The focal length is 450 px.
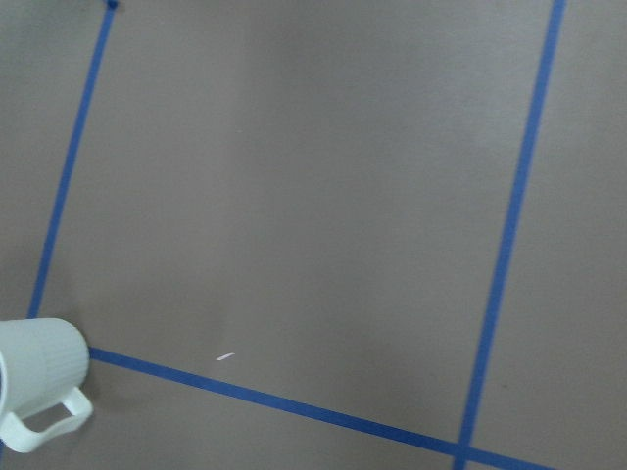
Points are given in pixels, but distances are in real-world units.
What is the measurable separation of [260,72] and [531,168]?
244 millimetres

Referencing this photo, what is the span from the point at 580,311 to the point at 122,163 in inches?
15.98

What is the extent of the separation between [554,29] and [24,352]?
48.6cm

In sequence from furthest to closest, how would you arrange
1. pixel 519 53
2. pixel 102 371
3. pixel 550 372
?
pixel 102 371, pixel 519 53, pixel 550 372

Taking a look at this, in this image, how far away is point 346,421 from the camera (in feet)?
1.199

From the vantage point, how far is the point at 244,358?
382mm

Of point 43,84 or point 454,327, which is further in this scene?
point 43,84

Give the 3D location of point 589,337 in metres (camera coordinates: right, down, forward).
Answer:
(0.210, 0.079, 0.346)

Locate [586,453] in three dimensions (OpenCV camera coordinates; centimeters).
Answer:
(20.4, 16.6, 33.9)

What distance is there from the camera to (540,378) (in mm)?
348

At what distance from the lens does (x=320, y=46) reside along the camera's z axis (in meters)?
0.398

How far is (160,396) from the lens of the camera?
0.390 metres

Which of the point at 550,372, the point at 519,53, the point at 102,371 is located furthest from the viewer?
the point at 102,371

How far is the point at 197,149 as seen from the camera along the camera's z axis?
1.332 feet

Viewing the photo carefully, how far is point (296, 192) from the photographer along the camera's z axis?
38.9 cm

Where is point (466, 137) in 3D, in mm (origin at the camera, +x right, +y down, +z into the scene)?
(125, -79, 373)

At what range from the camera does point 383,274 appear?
1.221 ft

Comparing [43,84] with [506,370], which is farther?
[43,84]

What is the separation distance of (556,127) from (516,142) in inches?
1.30

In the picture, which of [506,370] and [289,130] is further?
[289,130]

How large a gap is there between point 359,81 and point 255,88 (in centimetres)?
9.2

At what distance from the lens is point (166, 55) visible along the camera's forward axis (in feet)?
1.375

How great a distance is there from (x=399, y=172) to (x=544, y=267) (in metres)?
0.136
